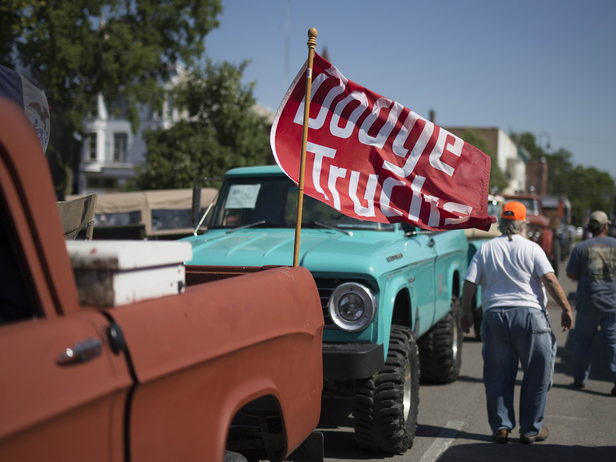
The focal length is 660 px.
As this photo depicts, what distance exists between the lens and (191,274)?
3.98 metres

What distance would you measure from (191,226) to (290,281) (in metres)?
15.1

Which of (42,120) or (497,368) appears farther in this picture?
(497,368)

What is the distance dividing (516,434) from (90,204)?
413 cm

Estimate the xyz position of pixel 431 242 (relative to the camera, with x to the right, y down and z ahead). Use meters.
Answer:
(1.20, 0.11, 6.38)

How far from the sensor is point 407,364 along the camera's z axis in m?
5.13

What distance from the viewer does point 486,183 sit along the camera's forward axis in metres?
4.44

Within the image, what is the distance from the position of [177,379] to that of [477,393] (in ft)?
18.9

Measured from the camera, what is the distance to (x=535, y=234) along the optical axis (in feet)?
60.6

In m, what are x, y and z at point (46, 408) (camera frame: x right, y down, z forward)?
(-0.61, 0.42, 1.53)

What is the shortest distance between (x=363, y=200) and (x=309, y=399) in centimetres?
163

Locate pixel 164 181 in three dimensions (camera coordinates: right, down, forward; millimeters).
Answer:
(-5078, -1755, 23264)

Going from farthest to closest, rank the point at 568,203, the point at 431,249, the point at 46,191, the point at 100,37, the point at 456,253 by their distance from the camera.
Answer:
the point at 568,203 → the point at 100,37 → the point at 456,253 → the point at 431,249 → the point at 46,191

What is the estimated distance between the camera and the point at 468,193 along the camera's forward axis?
4.35 meters

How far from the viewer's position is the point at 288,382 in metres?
2.77

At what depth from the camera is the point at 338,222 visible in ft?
19.1

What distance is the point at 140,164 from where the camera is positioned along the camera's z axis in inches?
1239

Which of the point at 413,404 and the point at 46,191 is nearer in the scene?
the point at 46,191

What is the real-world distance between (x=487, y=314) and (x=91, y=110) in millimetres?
20607

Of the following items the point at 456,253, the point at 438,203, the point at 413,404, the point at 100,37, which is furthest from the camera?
the point at 100,37

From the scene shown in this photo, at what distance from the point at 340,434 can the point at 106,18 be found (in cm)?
2009

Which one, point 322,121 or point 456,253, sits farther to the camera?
point 456,253

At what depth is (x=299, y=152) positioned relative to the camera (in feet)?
14.0
